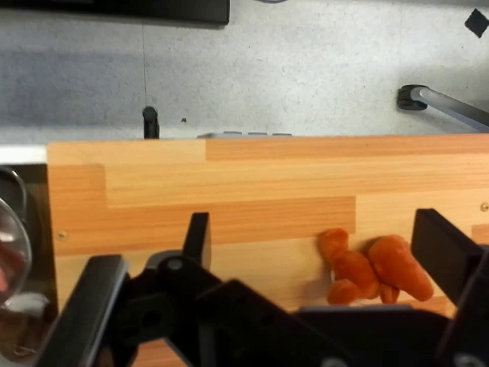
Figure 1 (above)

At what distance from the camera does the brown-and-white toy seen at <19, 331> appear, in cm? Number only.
26.1
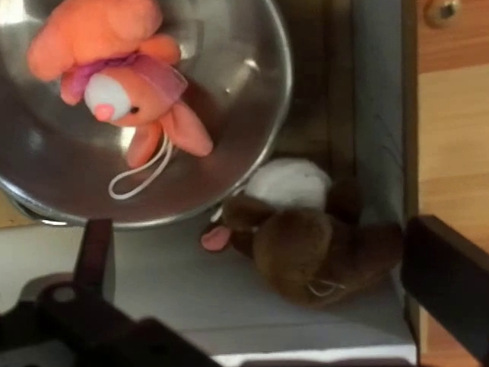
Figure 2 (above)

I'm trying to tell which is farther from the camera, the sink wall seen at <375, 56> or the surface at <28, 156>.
surface at <28, 156>
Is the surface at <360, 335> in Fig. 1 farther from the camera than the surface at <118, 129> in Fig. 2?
No.
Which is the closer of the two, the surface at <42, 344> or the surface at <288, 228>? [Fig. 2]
surface at <42, 344>
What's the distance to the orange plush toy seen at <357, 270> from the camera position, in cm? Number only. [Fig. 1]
26.5
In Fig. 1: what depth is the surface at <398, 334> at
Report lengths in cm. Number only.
8.4
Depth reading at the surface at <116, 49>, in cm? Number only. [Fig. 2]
19.5
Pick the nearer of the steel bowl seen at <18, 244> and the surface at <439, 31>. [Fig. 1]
steel bowl seen at <18, 244>
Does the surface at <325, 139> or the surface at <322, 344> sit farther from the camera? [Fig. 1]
surface at <325, 139>
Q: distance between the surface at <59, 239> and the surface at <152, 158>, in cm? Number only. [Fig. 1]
8.3
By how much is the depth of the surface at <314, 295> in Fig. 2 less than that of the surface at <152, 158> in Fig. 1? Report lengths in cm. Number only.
7.9
